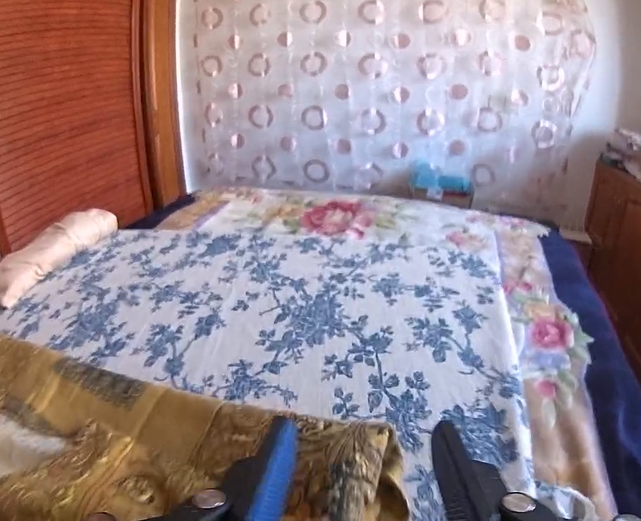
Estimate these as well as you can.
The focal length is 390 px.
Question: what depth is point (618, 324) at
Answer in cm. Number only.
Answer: 130.6

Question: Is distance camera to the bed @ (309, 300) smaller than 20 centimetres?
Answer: no

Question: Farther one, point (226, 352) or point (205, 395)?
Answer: point (226, 352)

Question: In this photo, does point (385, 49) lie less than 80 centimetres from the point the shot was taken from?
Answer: no

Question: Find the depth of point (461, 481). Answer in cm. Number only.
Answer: 7.3

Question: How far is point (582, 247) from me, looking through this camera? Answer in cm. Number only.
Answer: 170.0

